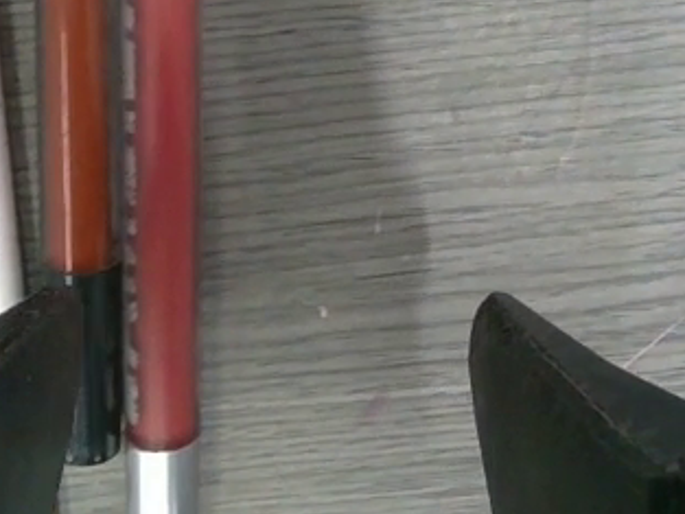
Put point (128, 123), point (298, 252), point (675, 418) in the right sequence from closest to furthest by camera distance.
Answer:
point (675, 418) → point (128, 123) → point (298, 252)

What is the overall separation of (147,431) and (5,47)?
0.071m

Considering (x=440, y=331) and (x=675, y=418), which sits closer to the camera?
(x=675, y=418)

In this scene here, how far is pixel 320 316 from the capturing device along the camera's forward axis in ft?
0.579

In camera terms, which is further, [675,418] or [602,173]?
[602,173]

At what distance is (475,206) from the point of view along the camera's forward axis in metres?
0.171

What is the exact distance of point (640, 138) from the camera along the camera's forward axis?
16.9cm

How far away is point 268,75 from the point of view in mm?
158

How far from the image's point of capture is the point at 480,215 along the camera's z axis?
17.2 centimetres

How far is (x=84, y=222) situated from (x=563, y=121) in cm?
8.4

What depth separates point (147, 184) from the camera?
153 millimetres

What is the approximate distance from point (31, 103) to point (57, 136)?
1.1 cm

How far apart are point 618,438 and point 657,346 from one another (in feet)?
0.334

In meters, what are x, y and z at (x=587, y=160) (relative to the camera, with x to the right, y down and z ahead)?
(0.043, -0.017, 0.170)

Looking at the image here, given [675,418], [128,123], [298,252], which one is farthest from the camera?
[298,252]

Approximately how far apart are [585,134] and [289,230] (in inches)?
2.15

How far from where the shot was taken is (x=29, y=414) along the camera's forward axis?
0.120 meters

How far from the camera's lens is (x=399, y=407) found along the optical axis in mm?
185

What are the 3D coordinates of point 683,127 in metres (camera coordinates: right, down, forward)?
(0.060, -0.023, 0.169)

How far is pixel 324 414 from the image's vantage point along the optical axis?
0.185 m

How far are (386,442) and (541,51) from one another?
0.263 feet

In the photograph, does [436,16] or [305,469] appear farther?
[305,469]

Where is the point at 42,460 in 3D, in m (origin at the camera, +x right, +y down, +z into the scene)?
(-0.040, 0.027, 0.127)
